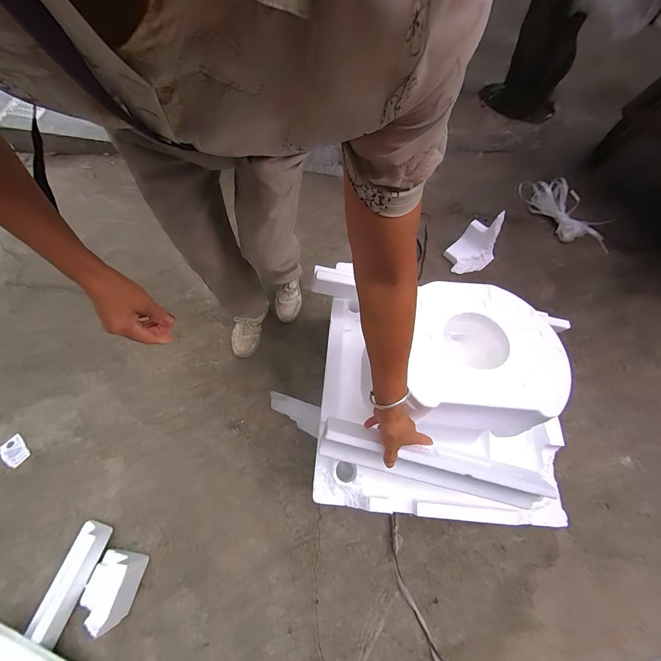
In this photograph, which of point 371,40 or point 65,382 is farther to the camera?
point 65,382

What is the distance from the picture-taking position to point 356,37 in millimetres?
145

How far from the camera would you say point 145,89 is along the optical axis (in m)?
0.189

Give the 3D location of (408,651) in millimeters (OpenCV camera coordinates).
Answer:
(186, 760, 679)

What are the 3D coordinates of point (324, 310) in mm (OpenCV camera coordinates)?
(-23, -74, 1078)

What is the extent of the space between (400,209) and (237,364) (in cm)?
84.6

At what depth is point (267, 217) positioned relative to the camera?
0.527 m

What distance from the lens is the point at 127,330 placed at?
0.368m

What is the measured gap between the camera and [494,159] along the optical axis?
142.6cm

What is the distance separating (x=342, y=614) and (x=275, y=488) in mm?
328

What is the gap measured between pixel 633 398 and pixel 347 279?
106.2 cm

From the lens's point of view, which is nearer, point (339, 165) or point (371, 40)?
point (371, 40)

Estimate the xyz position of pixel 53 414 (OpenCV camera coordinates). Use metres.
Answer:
(-0.844, 0.255, 0.871)

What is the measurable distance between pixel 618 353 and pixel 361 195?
4.062 feet

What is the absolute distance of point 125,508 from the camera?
2.514 ft

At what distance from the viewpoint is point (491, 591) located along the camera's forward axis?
29.10 inches

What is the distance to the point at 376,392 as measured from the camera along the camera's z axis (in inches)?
17.01

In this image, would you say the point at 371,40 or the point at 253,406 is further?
the point at 253,406

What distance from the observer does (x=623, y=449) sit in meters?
0.903

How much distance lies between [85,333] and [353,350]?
0.910 meters

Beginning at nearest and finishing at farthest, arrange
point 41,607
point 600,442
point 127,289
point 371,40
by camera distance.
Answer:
1. point 371,40
2. point 127,289
3. point 41,607
4. point 600,442

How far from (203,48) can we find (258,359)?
873 millimetres

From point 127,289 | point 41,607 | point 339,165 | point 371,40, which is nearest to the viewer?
point 371,40
